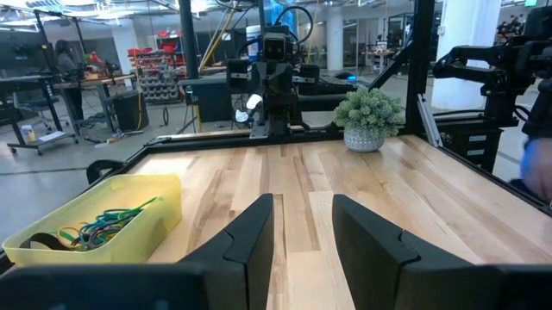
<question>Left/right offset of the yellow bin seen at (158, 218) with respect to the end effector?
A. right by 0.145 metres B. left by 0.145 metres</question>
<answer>B</answer>
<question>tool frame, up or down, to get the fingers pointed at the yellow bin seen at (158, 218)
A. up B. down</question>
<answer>B</answer>
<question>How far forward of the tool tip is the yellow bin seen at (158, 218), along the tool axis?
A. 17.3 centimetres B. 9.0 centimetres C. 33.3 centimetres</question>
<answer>A</answer>
